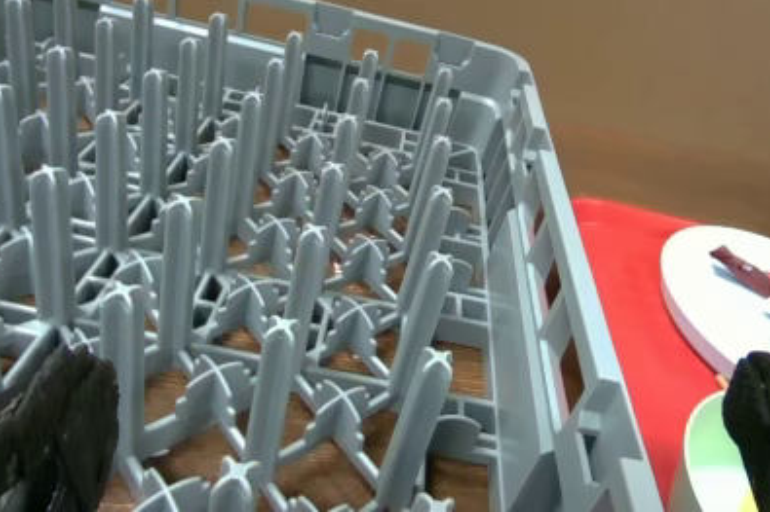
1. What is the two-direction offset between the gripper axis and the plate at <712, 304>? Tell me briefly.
You'd move 19.0 centimetres right and 19.9 centimetres down.
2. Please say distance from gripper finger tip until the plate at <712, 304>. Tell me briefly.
38.3 centimetres, roughly.
